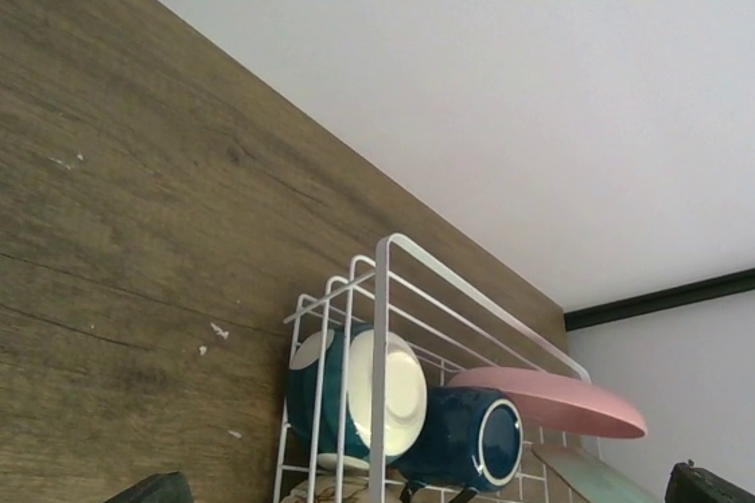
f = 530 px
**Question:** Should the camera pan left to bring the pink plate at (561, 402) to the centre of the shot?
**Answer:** no

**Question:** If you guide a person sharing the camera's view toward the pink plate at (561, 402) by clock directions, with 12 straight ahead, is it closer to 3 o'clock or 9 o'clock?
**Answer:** 3 o'clock

